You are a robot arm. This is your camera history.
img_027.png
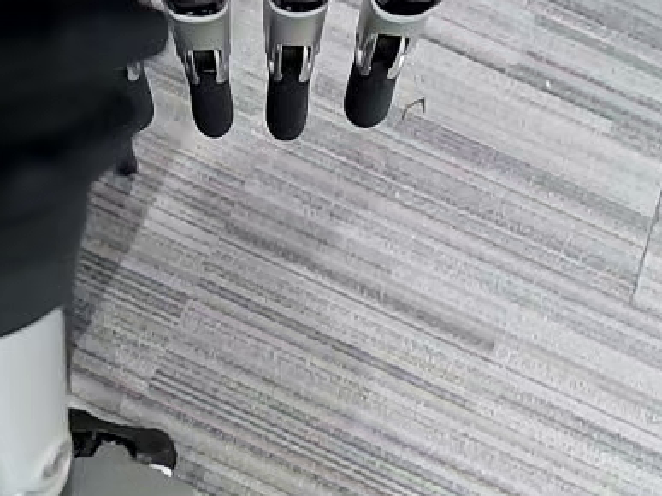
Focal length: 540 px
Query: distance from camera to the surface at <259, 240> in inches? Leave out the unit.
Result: 22.3
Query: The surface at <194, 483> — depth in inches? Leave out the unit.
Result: 19.6
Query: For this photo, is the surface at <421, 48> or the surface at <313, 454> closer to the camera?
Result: surface at <313, 454>
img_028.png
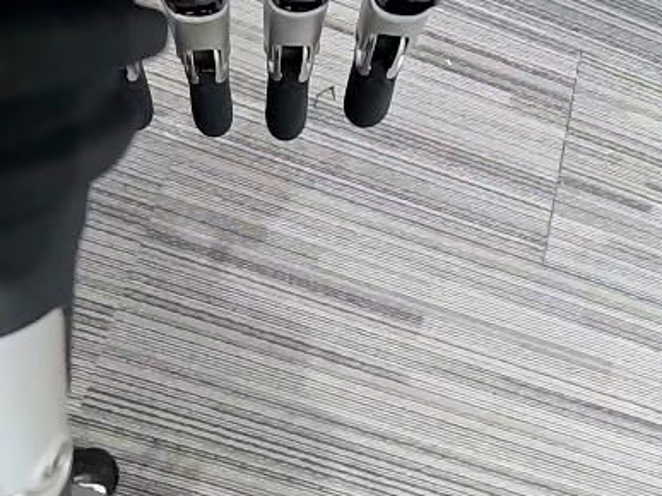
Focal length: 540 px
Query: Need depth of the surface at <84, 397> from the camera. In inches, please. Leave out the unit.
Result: 19.1
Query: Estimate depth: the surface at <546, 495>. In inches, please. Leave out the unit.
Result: 23.6
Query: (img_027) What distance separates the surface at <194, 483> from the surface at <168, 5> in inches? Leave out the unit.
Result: 18.9
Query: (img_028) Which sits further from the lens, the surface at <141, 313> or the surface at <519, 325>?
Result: surface at <519, 325>
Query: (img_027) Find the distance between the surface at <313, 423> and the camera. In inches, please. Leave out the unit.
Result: 21.1
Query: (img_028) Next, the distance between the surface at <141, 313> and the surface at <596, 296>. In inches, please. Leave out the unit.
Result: 20.0
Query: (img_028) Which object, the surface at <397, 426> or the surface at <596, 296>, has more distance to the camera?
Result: surface at <596, 296>
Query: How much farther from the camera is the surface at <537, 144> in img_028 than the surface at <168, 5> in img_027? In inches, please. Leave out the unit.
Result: 22.3
